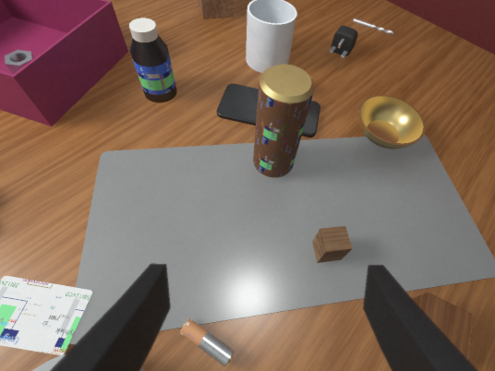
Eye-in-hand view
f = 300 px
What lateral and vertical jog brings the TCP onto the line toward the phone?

Left by 3.5 cm; up by 5.1 cm

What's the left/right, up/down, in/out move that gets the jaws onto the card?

Left by 21.4 cm; down by 12.5 cm; forward by 13.4 cm

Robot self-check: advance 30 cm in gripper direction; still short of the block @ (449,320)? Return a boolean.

False

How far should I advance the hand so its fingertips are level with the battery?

Around 11.7 cm

